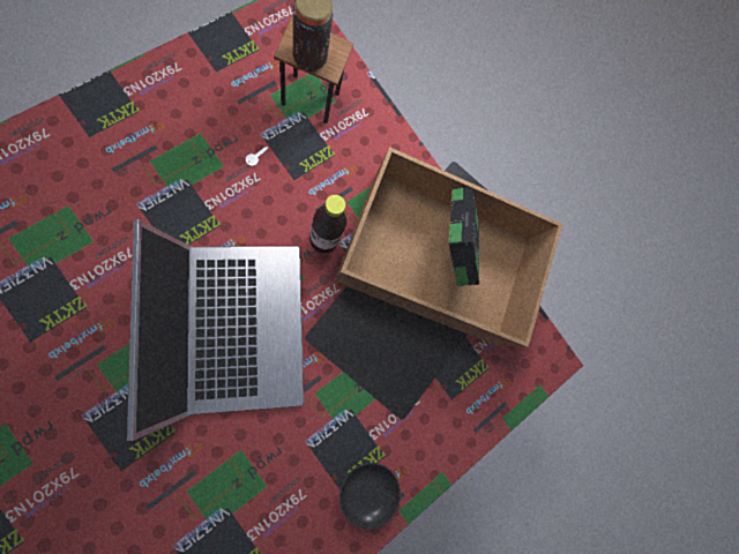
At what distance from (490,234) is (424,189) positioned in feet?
0.60

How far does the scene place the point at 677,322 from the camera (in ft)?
6.66

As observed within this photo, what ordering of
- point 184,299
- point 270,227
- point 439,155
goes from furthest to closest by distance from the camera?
point 439,155 → point 270,227 → point 184,299

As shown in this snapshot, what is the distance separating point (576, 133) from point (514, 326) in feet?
5.37

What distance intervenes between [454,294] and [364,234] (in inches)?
9.14

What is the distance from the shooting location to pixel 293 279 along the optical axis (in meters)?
0.84

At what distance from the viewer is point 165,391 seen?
2.245ft

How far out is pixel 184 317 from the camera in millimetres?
768

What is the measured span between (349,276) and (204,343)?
0.992ft

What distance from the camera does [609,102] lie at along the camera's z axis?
214.7cm

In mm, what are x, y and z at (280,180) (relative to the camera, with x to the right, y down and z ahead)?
(-186, -201, 879)

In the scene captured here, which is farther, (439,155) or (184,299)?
(439,155)

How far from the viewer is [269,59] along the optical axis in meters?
0.92

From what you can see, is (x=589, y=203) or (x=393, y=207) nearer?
(x=393, y=207)

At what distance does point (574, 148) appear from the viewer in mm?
2068

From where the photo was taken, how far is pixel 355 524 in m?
0.78

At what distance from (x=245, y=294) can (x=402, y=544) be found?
1360 millimetres

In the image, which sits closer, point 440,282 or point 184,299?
point 184,299

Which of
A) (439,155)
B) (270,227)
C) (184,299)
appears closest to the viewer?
(184,299)

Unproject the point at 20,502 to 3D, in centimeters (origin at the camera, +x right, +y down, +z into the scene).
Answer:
(-59.2, 38.2, 71.6)

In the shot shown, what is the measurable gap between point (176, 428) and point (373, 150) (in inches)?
26.85

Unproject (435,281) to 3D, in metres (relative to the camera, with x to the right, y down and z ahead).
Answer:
(0.142, 0.009, 0.905)

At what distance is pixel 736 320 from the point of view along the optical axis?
2093mm
